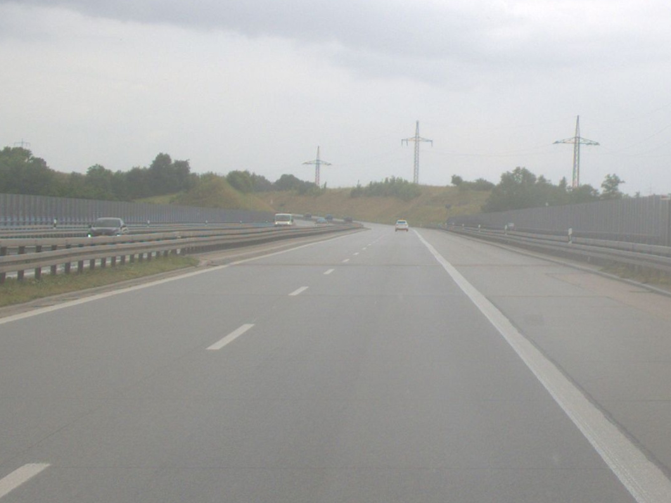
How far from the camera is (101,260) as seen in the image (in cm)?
5278

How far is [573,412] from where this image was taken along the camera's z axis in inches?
666

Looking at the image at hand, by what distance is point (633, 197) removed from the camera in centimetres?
7867

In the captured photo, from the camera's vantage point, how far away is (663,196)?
67388mm

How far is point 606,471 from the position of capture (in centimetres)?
1301

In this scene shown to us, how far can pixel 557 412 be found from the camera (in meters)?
16.9

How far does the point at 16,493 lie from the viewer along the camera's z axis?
1201 cm
